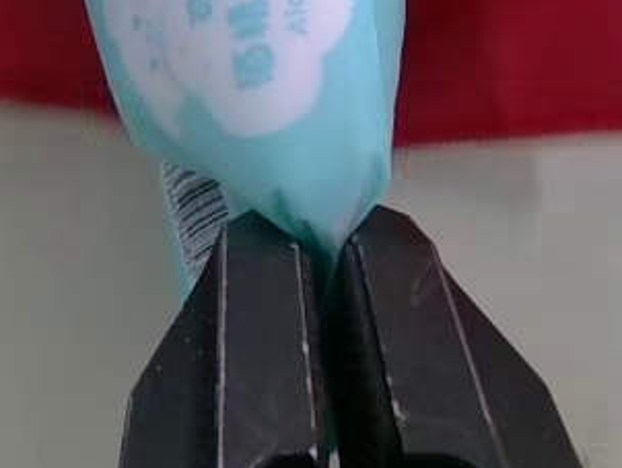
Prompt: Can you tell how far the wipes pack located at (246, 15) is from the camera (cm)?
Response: Around 8.5 centimetres.

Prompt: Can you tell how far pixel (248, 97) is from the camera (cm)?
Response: Around 8.3 centimetres.

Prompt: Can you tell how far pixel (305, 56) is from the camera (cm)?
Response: Around 8.3 centimetres.

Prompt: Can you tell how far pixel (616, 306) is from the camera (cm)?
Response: Around 11.2 centimetres.

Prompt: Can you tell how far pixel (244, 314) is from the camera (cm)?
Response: Around 7.0 centimetres.

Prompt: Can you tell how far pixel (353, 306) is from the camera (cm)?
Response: Around 7.3 centimetres.

